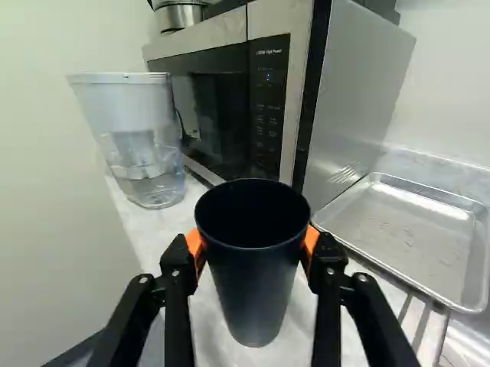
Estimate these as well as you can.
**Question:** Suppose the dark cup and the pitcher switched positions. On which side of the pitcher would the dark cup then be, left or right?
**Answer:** left

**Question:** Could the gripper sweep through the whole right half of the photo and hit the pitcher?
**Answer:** no

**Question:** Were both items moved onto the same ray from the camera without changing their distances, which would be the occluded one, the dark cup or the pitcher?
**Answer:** the pitcher

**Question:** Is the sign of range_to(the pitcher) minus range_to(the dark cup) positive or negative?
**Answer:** positive

